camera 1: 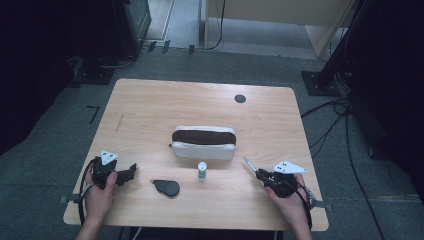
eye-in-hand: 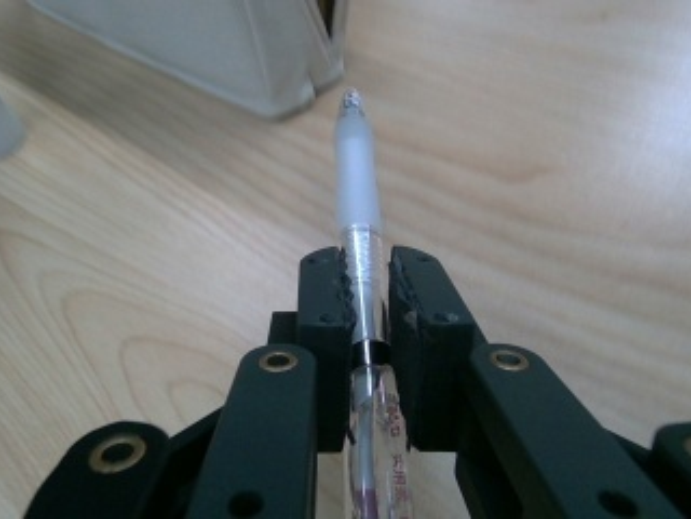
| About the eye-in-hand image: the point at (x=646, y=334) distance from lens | 5 inches. |
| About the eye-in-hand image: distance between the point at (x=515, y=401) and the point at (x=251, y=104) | 6 inches. |
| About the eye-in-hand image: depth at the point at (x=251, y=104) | 7 inches. |
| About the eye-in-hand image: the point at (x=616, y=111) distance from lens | 7 inches. |
